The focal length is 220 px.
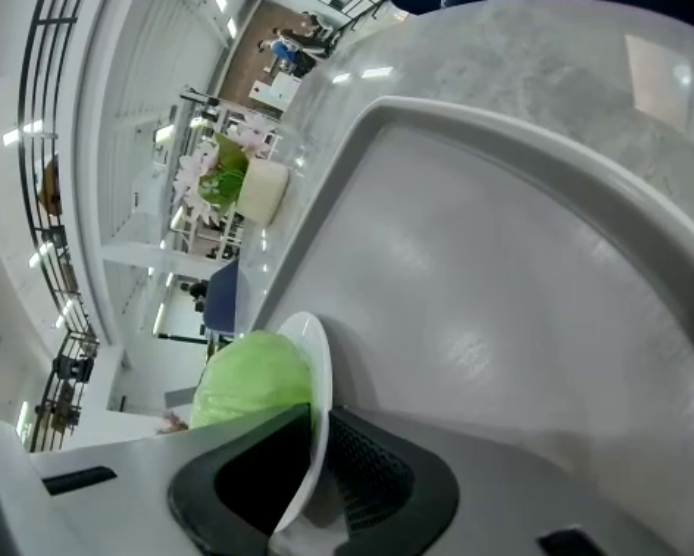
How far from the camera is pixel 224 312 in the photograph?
65.9 centimetres

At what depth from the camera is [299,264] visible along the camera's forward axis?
0.214 metres

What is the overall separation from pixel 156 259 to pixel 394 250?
3.291 metres

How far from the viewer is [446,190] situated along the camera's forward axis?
0.335 feet

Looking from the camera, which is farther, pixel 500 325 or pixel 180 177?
pixel 180 177

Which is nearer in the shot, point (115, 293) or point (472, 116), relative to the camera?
point (472, 116)

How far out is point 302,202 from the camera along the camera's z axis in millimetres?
300

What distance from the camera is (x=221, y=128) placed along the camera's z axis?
1.862 m

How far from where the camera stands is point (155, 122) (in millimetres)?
2420

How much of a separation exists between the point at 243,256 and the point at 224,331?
253 mm

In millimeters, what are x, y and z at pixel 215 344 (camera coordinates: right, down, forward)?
(-754, 380, 1100)

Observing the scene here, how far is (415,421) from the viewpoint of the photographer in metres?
0.092

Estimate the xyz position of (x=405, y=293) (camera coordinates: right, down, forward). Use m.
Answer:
(0.029, 0.008, 0.110)

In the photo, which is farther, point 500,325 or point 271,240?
point 271,240

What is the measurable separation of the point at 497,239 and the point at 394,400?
0.277 feet

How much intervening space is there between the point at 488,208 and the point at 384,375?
91 millimetres

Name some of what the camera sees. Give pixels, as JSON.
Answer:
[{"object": "cabbage", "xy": [253, 377]}, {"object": "tray floor", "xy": [535, 302]}]

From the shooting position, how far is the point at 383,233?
13.2 centimetres
